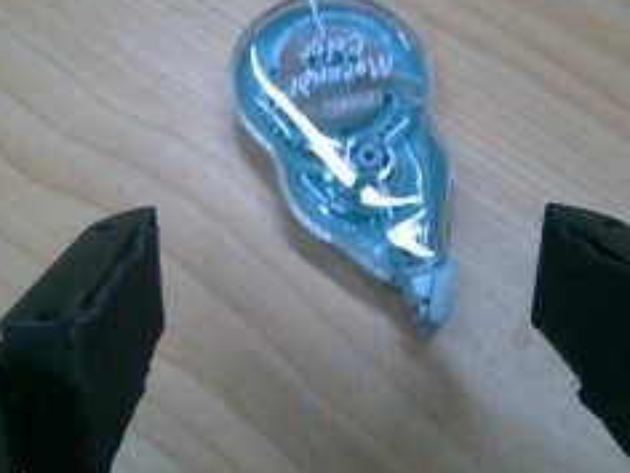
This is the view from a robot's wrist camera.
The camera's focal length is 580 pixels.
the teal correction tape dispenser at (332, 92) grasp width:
4.0 cm.
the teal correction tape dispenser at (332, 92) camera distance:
14.1 cm.
